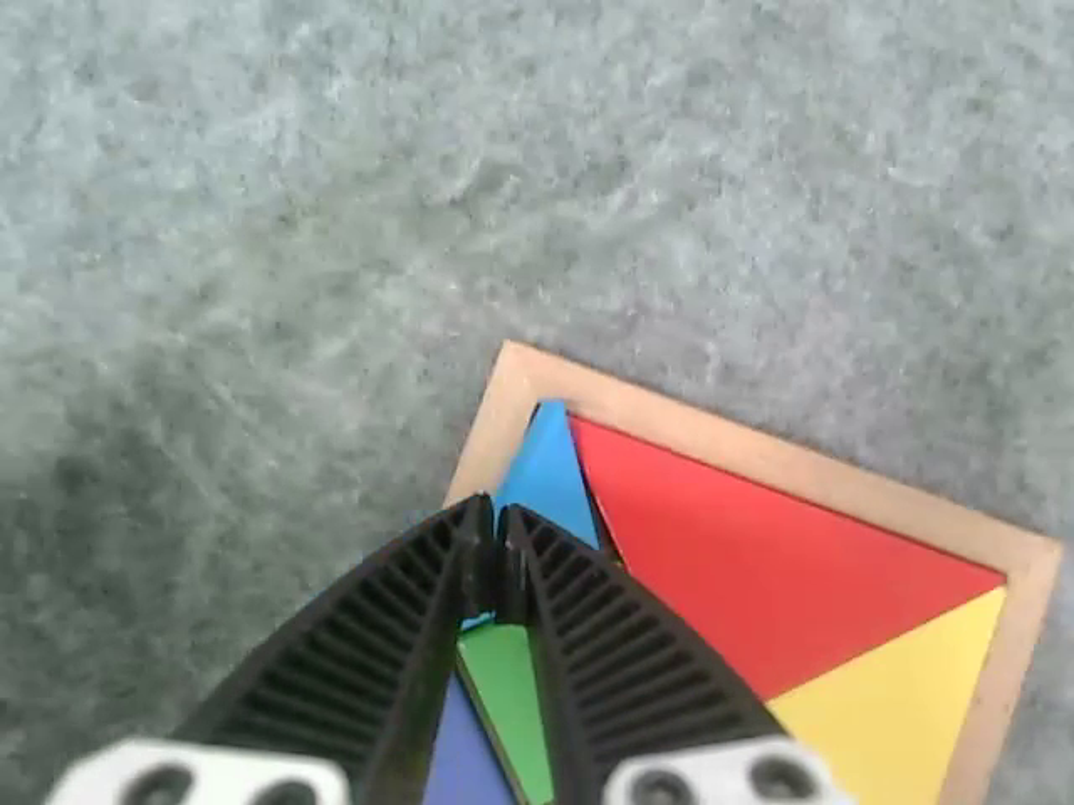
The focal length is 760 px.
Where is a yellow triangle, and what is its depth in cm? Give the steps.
Position in the image: (881, 716)
Edge pixels: (884, 644), (946, 767)
Apparent span = sqrt((946 - 884)^2 + (767 - 644)^2) = 138 px
Actual span ≈ 2.7 cm
Distance from the camera = focal length * actual span / apparent span = 760 * 2.7 / 138 = 14.9 cm
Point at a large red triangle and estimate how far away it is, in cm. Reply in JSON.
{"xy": [792, 587], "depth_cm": 15.0}
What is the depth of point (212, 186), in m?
0.154
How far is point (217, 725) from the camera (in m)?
0.077
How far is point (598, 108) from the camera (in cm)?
15.8
